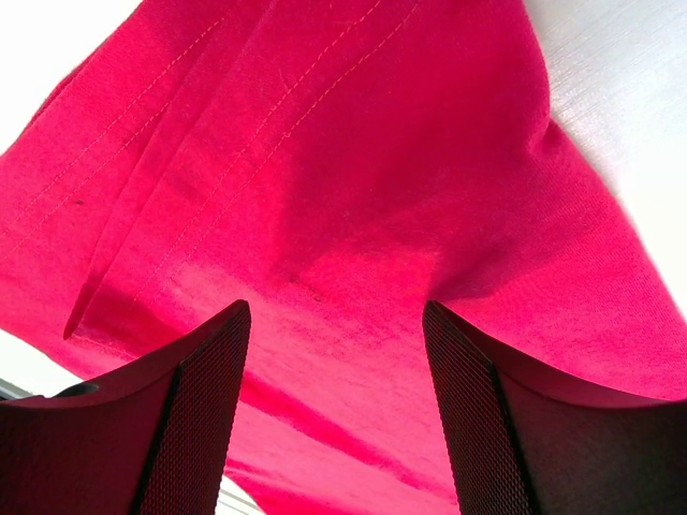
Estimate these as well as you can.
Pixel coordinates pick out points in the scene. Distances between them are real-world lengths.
The direct distance between the spot at (645, 326) and the spot at (511, 194) works out to 3.0 in.
Along the camera's viewing axis, the spot at (511, 194) is 4.6 in out.
The front-to-back separation from the spot at (644, 170) back to the spot at (63, 381) is 4.9 in.
In terms of distance to the camera, between the spot at (315, 48) and the spot at (645, 326) the larger belongs to the spot at (645, 326).
